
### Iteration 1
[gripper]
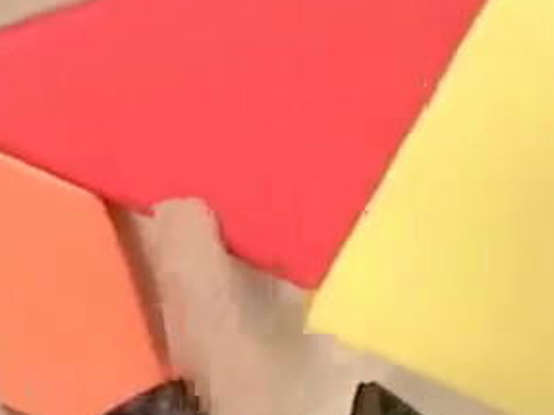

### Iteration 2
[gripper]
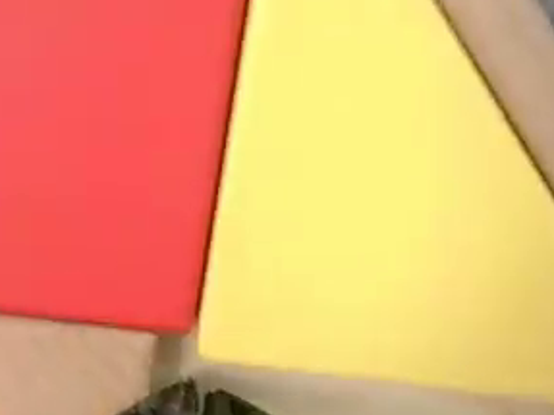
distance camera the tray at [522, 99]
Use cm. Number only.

11.5

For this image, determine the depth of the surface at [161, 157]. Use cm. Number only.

10.7

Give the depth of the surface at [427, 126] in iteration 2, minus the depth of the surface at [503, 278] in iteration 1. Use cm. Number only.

-3.0

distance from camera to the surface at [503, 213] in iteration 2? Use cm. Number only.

11.7

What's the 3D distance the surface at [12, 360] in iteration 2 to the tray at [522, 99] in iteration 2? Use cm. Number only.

7.4

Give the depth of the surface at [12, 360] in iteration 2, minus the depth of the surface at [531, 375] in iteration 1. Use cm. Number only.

-3.7

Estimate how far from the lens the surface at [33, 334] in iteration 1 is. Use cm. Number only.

12.9

